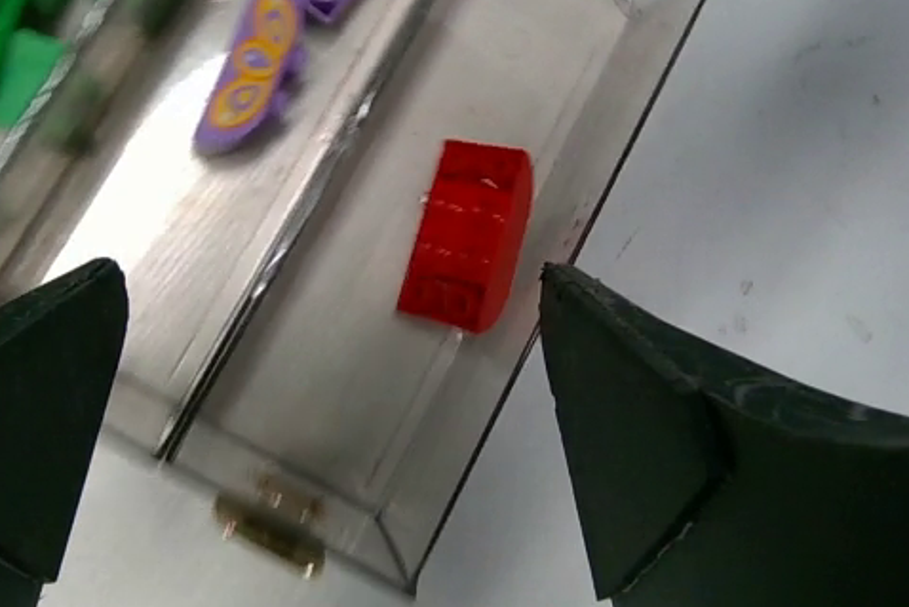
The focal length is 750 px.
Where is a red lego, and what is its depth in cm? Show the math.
Pixel: (478, 206)
Opposite edges: (446, 322), (496, 146)
Apparent span = √((496 − 446)² + (322 − 146)²) = 183 px
Physical span ≈ 6.5 cm
Distance from the camera = focal length × physical span ÷ apparent span = 750 × 6.5 ÷ 183 = 26.6 cm
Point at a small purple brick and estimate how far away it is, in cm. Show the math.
Pixel: (267, 46)
Opposite edges: (227, 57), (287, 81)
Apparent span = √((287 − 227)² + (81 − 57)²) = 65 px
Physical span ≈ 2.1 cm
Distance from the camera = focal length × physical span ÷ apparent span = 750 × 2.1 ÷ 65 = 24.2 cm
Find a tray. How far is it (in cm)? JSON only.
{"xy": [356, 406], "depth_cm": 27.3}
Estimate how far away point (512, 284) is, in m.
0.27
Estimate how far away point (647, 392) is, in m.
0.09
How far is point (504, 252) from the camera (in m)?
0.27
